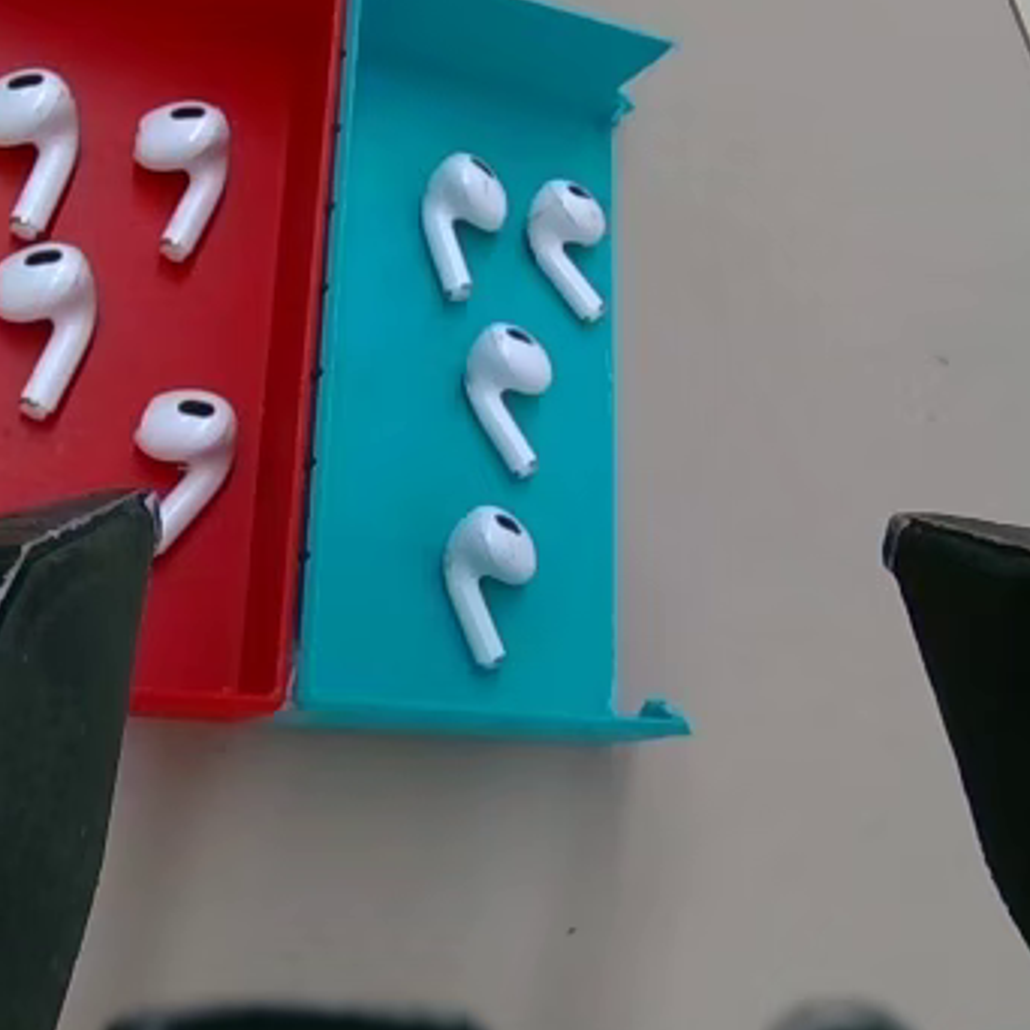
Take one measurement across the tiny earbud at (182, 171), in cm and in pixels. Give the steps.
Actual size ~ 3.1 cm
Opposite edges: (182, 100), (182, 260)
Size in pixels = 260 - 100 = 160 px
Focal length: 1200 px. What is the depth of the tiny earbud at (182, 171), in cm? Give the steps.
Depth = focal length * actual size / size in pixels = 1200 * 3.1 / 160 = 23.2 cm
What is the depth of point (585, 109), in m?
0.266
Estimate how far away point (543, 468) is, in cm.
23.7
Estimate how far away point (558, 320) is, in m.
0.249
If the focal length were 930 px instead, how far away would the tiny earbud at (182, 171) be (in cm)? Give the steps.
Depth = focal length * actual size / size in pixels = 930 * 3.1 / 160 = 18.0 cm
